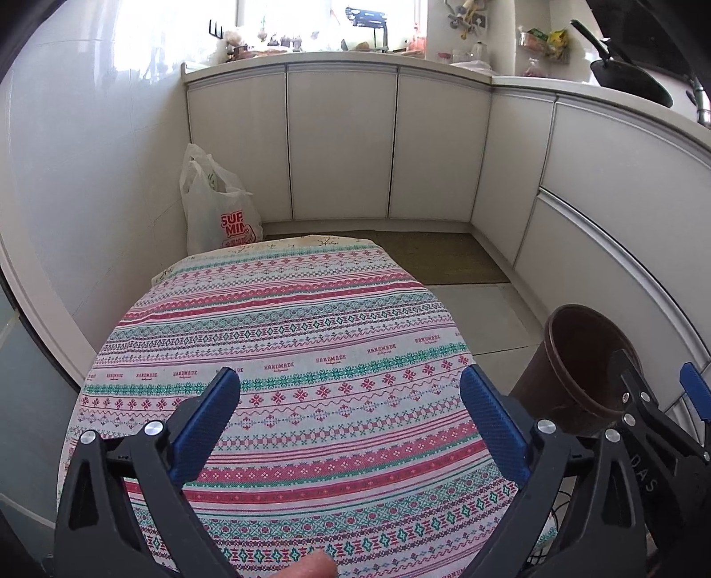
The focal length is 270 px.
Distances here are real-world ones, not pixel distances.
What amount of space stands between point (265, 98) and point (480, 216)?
39.46 inches

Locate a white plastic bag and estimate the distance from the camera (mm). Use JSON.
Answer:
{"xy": [220, 213], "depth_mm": 841}

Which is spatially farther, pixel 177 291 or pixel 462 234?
pixel 462 234

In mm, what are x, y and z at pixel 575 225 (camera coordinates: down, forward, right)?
(-191, 549, 620)

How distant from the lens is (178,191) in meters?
0.80

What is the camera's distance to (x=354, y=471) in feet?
0.82

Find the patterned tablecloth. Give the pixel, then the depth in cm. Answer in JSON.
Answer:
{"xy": [284, 338], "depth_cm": 39.2}

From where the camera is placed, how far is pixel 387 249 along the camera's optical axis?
1.11 metres

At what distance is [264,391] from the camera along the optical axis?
32.5 centimetres

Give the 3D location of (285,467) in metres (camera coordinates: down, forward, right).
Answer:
(0.187, 0.248, -0.070)

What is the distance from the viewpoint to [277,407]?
307 mm

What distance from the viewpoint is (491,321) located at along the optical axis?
79.8 cm

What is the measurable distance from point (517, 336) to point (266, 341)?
29.41 inches

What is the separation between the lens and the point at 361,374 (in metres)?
0.35

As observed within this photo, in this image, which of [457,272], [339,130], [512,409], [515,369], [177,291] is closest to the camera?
[512,409]

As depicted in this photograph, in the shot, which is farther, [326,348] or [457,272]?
[457,272]

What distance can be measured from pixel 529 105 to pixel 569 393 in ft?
2.90

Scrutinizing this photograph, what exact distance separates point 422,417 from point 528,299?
2.569 ft

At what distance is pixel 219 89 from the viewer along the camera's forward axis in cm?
71.5
